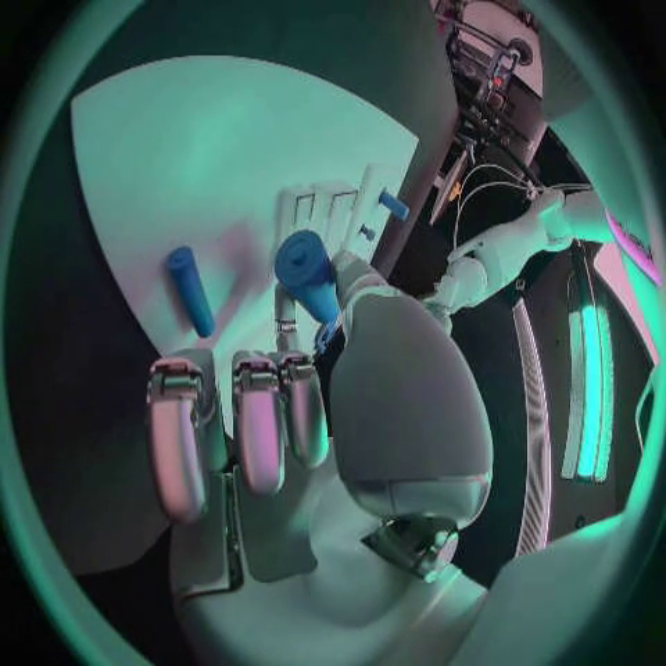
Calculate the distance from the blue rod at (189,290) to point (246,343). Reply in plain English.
approx 103 mm
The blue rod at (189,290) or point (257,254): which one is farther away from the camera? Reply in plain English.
Point (257,254), it's more distant.
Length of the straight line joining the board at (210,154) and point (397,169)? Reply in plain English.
That's roughly 267 mm.
